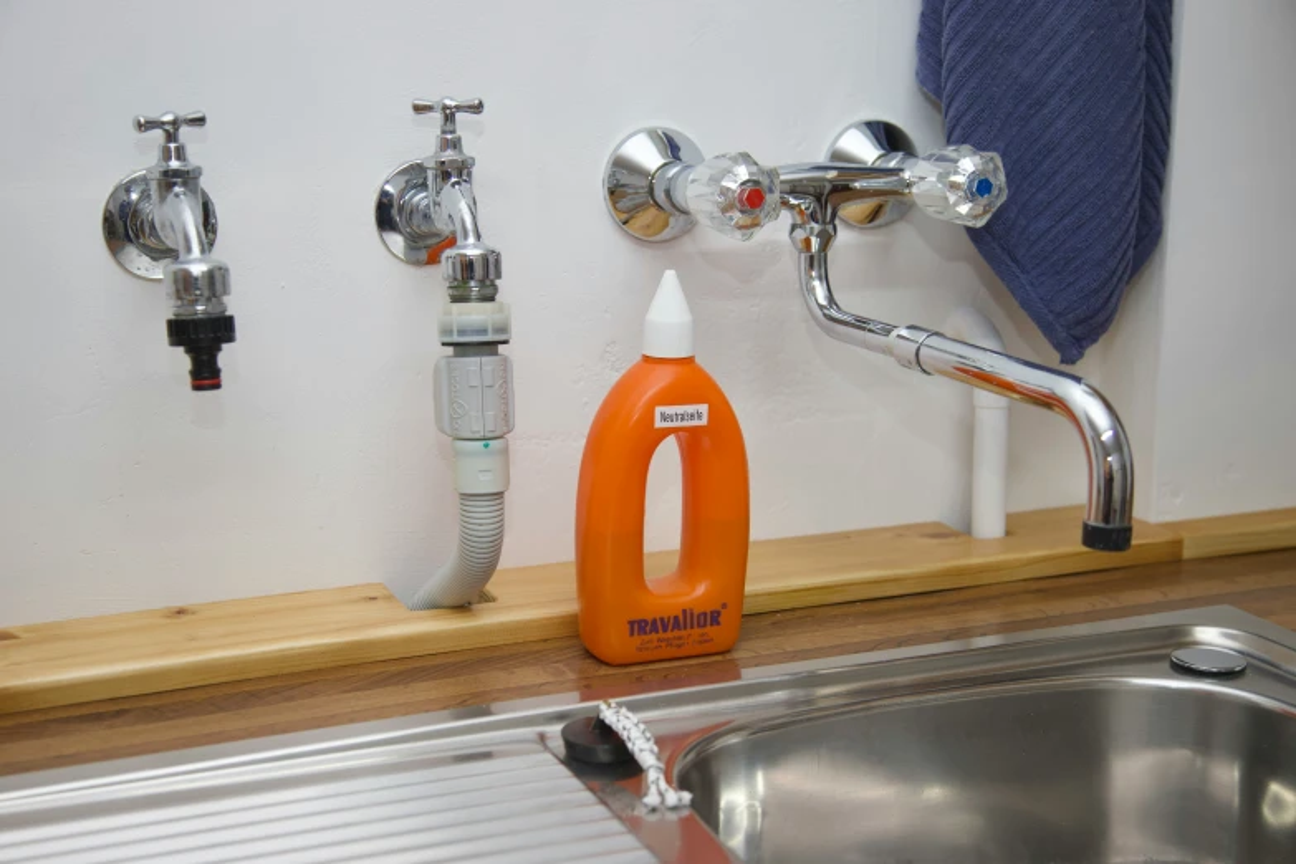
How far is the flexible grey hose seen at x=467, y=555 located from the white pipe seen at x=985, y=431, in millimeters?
399 mm

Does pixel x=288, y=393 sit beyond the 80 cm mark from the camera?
yes

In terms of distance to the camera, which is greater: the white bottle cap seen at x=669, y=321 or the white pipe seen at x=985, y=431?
the white pipe

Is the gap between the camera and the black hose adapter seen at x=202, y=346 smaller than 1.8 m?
yes

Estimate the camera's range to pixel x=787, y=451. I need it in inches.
55.7 in

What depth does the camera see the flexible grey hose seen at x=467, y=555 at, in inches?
48.3 in

